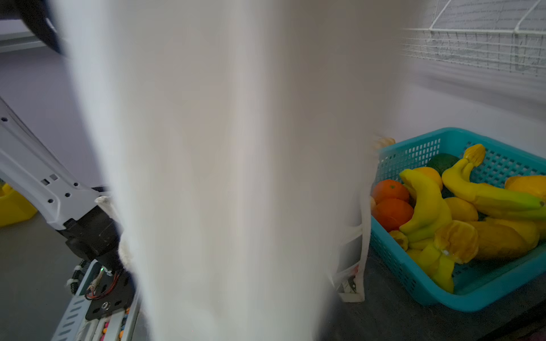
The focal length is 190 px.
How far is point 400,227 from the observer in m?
0.313

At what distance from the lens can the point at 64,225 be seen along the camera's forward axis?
0.288 metres

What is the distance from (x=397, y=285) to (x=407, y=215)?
0.356 feet

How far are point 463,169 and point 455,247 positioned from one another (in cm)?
26.7

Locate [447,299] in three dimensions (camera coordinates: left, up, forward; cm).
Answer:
(-18.4, -13.6, 20.4)

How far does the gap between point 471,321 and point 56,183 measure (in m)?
0.628

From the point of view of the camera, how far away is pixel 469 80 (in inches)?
16.42

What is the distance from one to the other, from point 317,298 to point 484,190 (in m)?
0.410

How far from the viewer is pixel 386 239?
26.4cm

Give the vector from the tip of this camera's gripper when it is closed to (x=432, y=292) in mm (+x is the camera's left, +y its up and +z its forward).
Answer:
(-173, -83, 116)

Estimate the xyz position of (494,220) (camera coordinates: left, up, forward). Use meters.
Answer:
(-0.382, -0.092, 0.333)

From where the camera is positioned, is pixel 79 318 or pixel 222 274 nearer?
pixel 222 274

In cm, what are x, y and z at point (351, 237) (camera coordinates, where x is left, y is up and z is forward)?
(-8.8, -8.1, 22.6)

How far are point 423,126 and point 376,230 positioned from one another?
420 mm

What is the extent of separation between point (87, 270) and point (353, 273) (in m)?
0.531

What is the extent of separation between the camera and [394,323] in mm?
277

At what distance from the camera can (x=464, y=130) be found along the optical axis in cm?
44.0

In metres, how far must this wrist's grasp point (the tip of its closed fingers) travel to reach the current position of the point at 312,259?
0.022

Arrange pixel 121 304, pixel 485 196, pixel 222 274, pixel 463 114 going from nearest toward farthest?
pixel 222 274 → pixel 485 196 → pixel 121 304 → pixel 463 114

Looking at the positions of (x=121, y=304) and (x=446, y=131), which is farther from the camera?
(x=446, y=131)

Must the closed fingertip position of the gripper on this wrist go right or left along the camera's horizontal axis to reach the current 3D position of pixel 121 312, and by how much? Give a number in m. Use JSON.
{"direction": "left", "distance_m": 0.272}

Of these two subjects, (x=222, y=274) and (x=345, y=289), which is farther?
(x=345, y=289)

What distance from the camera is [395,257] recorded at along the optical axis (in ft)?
0.808

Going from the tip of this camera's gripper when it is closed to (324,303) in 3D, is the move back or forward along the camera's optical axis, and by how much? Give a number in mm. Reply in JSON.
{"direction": "back", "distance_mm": 27}

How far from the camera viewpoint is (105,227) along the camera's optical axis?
0.324 metres

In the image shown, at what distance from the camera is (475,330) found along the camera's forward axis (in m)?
0.260

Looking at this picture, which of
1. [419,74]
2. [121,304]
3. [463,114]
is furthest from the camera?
[419,74]
